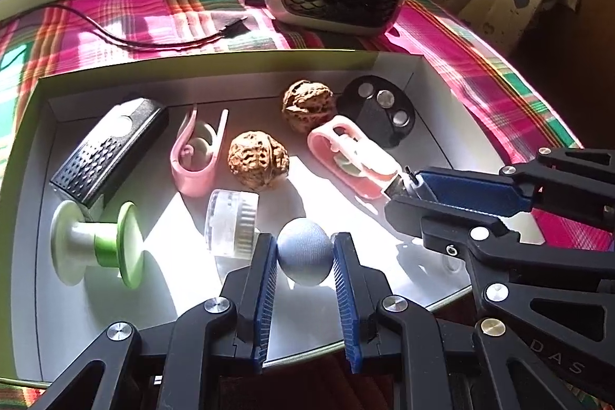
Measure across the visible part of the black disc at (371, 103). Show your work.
Real size ≈ 4.6 cm
Endpoints: (347, 84), (409, 133)
Size in pixels = √((409 - 347)² + (133 - 84)²) = 79 px
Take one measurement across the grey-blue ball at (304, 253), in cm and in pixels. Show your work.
Real size ≈ 2.5 cm
Endpoints: (301, 217), (308, 286)
Size in pixels = √((308 - 301)² + (286 - 217)²) = 69 px
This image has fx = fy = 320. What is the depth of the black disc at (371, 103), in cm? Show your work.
Depth = focal length · real size / size in pixels = 320 · 4.6 / 79 = 18.6 cm
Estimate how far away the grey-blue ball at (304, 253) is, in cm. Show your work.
Depth = focal length · real size / size in pixels = 320 · 2.5 / 69 = 11.6 cm
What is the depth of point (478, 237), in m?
0.099
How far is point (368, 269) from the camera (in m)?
0.095
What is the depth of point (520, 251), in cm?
8.6
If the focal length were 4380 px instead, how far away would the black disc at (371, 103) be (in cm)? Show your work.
Depth = focal length · real size / size in pixels = 4380 · 4.6 / 79 = 255.0 cm
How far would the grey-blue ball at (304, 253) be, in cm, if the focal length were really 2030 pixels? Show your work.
Depth = focal length · real size / size in pixels = 2030 · 2.5 / 69 = 73.6 cm
